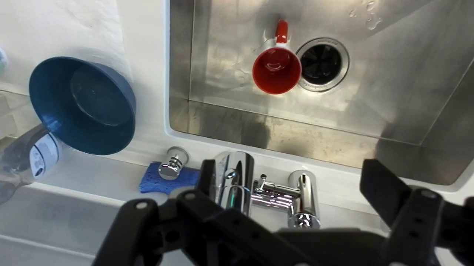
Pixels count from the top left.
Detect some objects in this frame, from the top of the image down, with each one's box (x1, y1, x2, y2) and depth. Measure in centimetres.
stainless steel sink: [170, 0, 474, 185], 61.0 cm
red mug: [253, 20, 302, 95], 58.8 cm
metal sink drain: [297, 38, 349, 92], 59.2 cm
clear plastic bottle: [0, 48, 8, 74], 47.7 cm
blue bowl: [29, 57, 136, 155], 51.0 cm
clear plastic bottle: [0, 125, 64, 204], 43.6 cm
chrome knob: [158, 146, 190, 180], 51.8 cm
blue sponge: [139, 162, 199, 195], 50.9 cm
chrome faucet: [251, 170, 320, 229], 47.0 cm
chrome knob: [254, 174, 267, 192], 43.9 cm
stainless steel sink: [0, 186, 119, 266], 43.4 cm

